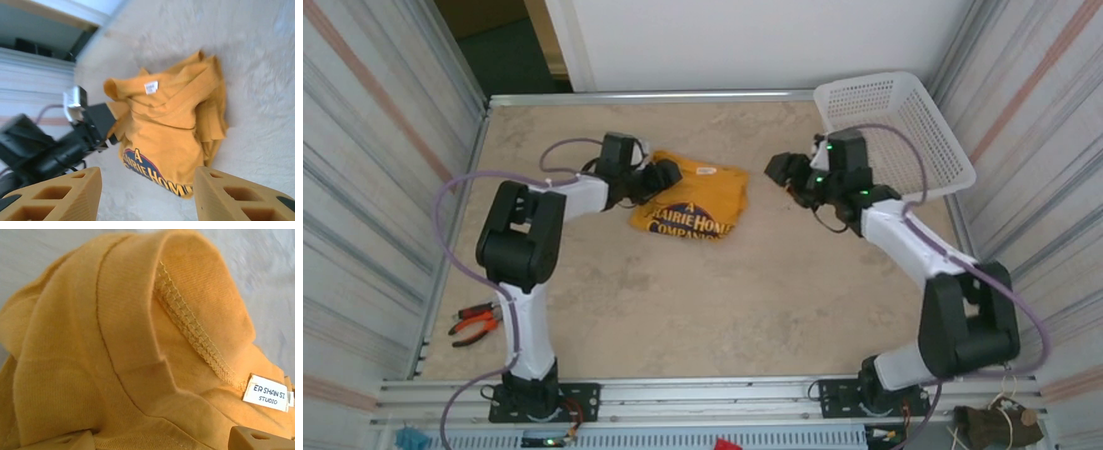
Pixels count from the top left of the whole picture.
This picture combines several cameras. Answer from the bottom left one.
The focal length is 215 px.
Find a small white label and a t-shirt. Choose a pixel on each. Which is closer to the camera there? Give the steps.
Small white label: at (266, 393), depth ≈ 12.9 cm
T-shirt: at (121, 338), depth ≈ 7.0 cm
Comparison: 7.0 < 12.9
Answer: t-shirt
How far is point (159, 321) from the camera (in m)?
0.08
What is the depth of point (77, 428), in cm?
8.0
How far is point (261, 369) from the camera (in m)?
0.13
